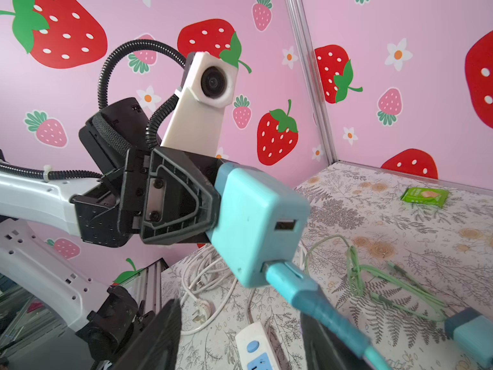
In reach or out of reach: with a 0.05 metres straight-line reach from the fingertips, is the USB plug within reach? Answer: yes
If the gripper's fingertips can go 0.09 metres, is the blue charger too far away to reach in a straight line? Answer: no
